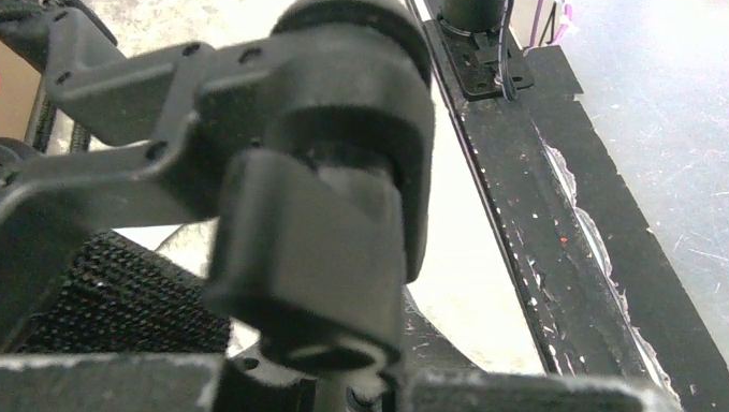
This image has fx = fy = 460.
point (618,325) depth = 33 cm
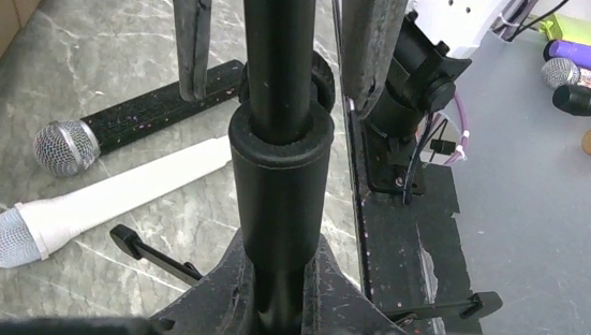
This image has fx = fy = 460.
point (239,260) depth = 11 cm
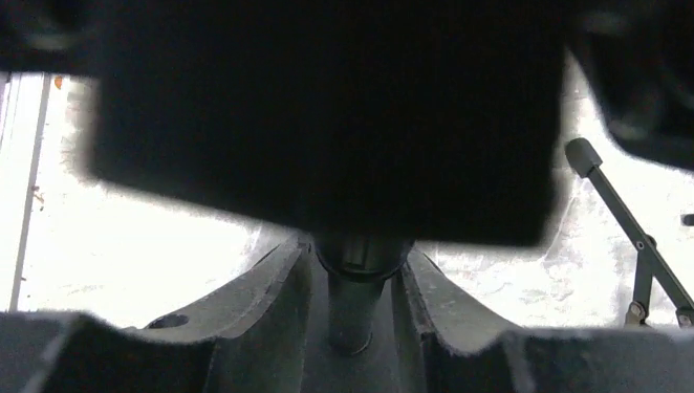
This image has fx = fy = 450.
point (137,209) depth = 22 cm
